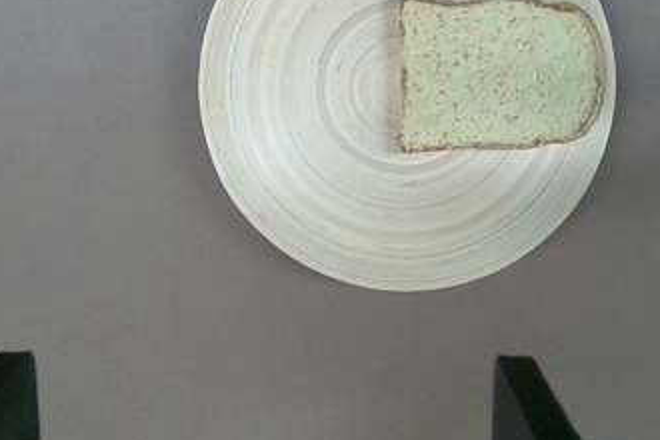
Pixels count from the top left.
If the darker crust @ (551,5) gets towed away from the middle of the image, which side goes last, left or right?
[1] left
[2] right

1

The darker crust would linger in the frame longest under a pan in which direction, right or left?
[1] right
[2] left

1

